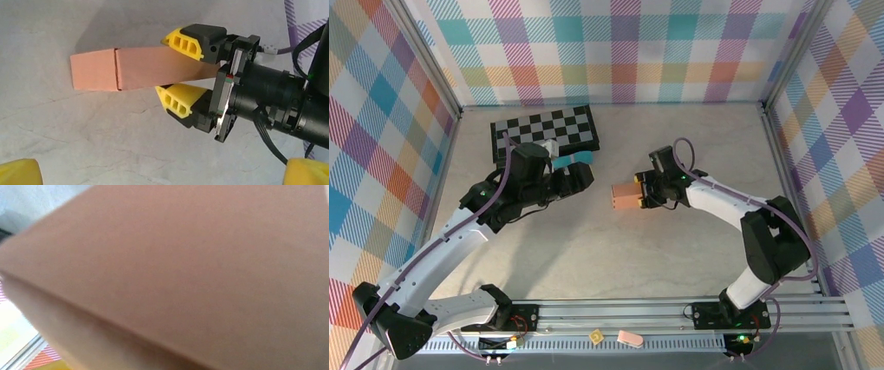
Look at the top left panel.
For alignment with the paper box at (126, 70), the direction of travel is left.
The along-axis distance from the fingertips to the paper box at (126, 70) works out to 6.9 in.
